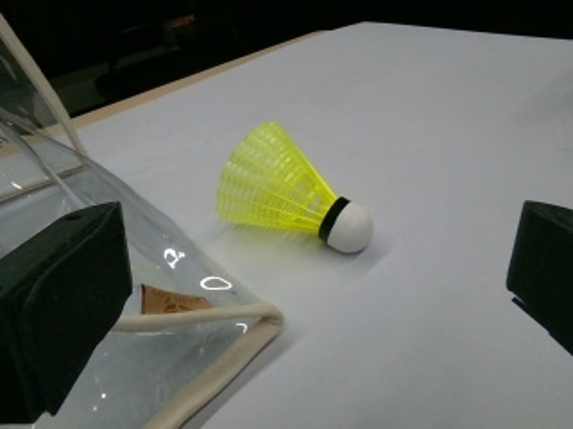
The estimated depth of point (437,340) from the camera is 16 cm.
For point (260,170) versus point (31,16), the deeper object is point (31,16).
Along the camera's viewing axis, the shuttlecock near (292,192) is 20 cm out.
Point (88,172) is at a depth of 31 cm.
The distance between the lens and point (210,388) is 15 cm.
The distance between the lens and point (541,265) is 8 cm.
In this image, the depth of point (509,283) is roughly 9 cm.
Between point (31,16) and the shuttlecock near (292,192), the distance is 149 cm.
